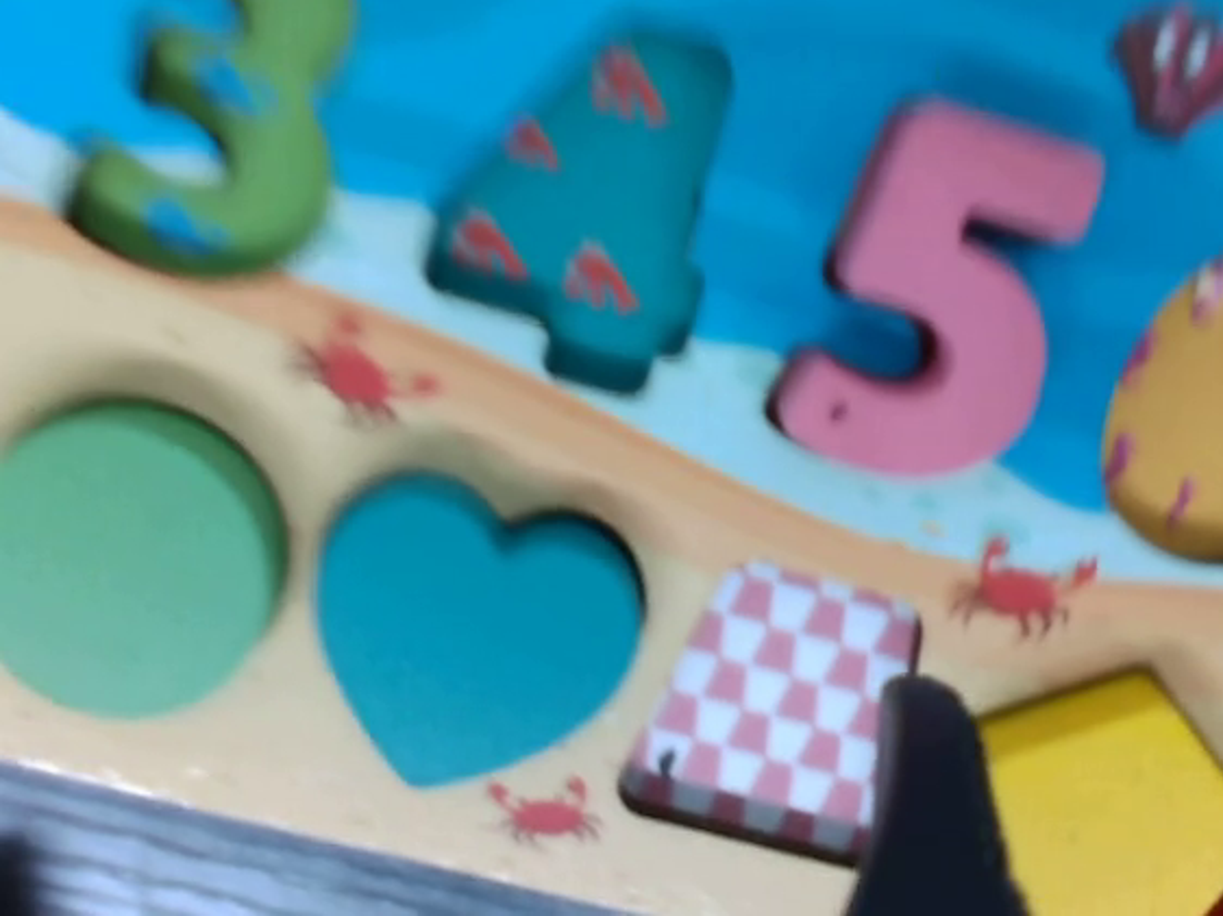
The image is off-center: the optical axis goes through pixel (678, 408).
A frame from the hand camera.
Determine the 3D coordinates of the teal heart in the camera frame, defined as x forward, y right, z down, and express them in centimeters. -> (12.1, -1.8, 2.1)
